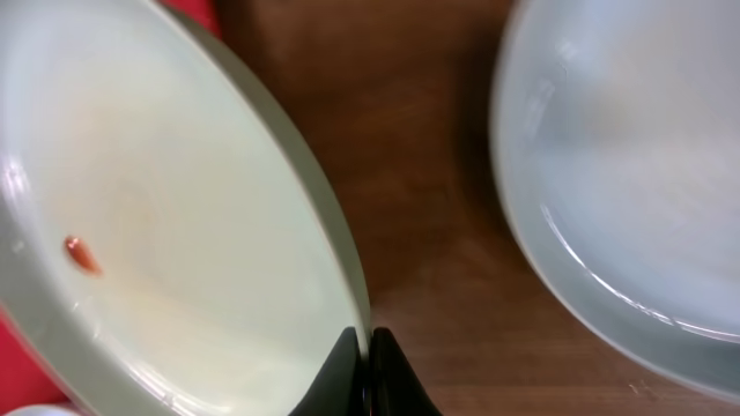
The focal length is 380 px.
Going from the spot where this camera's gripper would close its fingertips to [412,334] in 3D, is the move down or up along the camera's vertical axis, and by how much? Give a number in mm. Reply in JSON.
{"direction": "down", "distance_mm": 24}

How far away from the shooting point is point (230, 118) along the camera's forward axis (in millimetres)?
96

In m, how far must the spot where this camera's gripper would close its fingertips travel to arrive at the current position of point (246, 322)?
0.037

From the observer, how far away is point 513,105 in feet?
0.483

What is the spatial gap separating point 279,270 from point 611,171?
12.6 centimetres

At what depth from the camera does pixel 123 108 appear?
10.5cm

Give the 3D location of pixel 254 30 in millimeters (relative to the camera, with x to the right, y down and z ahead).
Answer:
(-52, -82, 172)

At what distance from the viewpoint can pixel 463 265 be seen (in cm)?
16.1

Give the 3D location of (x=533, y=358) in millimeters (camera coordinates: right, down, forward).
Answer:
(71, 64, 158)

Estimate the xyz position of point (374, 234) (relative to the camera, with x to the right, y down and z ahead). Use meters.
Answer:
(0.003, 0.012, 0.170)

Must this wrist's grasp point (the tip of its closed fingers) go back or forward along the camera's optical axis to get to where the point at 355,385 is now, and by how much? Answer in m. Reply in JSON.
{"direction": "back", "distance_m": 0.026}

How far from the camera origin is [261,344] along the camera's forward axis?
0.354 feet

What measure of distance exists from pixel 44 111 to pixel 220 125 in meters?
0.061

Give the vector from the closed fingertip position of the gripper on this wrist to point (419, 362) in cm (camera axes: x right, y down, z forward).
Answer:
(2.4, 3.7, 7.7)

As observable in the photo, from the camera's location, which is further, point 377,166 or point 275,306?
point 377,166

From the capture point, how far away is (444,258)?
0.163 m

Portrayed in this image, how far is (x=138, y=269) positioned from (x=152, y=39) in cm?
6.8

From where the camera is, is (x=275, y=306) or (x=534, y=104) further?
(x=534, y=104)

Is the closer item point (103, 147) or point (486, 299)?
point (103, 147)

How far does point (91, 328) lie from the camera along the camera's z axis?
0.413 feet

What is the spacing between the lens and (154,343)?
0.119m

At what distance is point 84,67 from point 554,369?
0.649 feet

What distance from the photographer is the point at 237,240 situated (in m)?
0.103

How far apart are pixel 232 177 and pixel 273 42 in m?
0.098

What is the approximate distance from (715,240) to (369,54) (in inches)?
5.85
